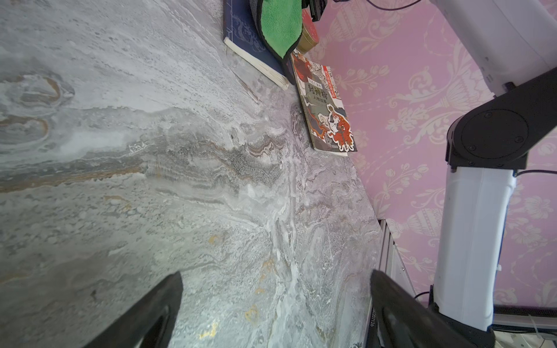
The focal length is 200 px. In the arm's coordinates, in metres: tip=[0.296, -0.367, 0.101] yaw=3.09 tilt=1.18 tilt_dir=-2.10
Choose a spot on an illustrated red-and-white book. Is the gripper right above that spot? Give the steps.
Illustrated red-and-white book: pixel (326, 111)
Going straight down, the gripper lands at: (188, 282)
Offset right in the picture ≈ 0.251 m
Offset up in the picture ≈ 0.331 m
Picture right, in the arm's axes = (cos(yaw), sin(yaw)) = (cos(3.09), sin(3.09)) = (-0.999, 0.052)
Picture up, in the arm's axes = (-sin(yaw), cos(yaw)) = (-0.052, -0.999)
Move = offset right × picture right + offset up × picture up = 0.251 × (-0.999, 0.052) + 0.331 × (-0.052, -0.999) = (-0.268, -0.318) m
Target = tip + move = (0.296, -0.367) + (-0.268, -0.318) = (0.028, -0.685) m
Length of the move = √((-0.268)² + (-0.318)²) = 0.416 m
Lined up (within 0.02 m)? 0.416 ≥ 0.02, so no
